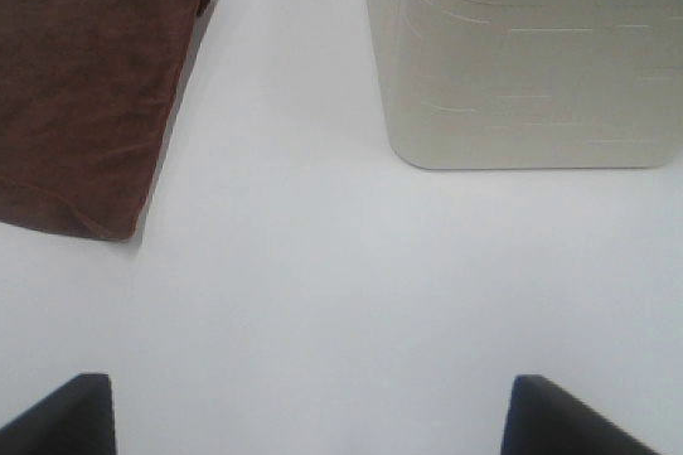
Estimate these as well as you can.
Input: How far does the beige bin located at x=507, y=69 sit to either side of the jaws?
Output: About 12 centimeters right, I think.
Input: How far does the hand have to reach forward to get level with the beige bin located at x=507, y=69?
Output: I'd say 27 centimeters.
